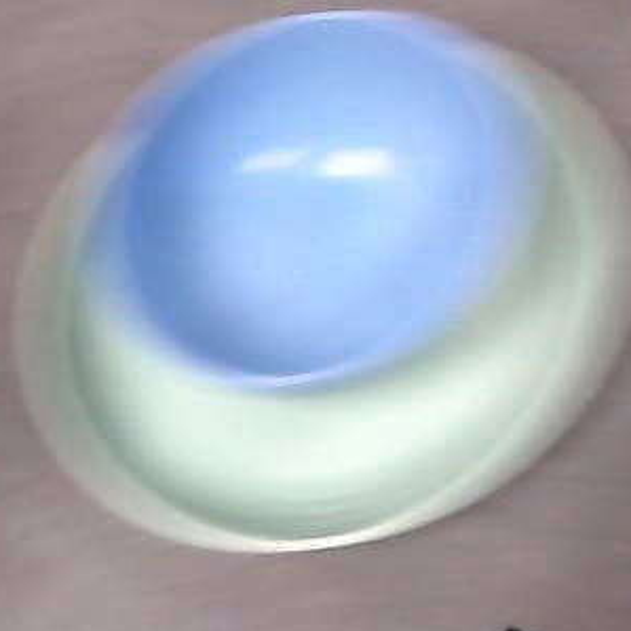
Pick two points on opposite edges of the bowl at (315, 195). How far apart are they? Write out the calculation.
Real size ≈ 13.0 cm
Opposite edges: (230, 33), (393, 360)
Apparent size = √((393 − 230)² + (360 − 33)²) = 365 px
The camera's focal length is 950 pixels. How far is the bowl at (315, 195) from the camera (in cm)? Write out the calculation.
Depth = focal length × real size ÷ apparent size = 950 × 13.0 ÷ 365 = 33.8 cm
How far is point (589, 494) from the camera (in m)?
0.310
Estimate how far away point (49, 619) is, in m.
0.336
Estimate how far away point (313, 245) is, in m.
0.362
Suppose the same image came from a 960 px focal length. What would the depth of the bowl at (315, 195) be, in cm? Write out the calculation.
Depth = focal length × real size ÷ apparent size = 960 × 13.0 ÷ 365 = 34.2 cm
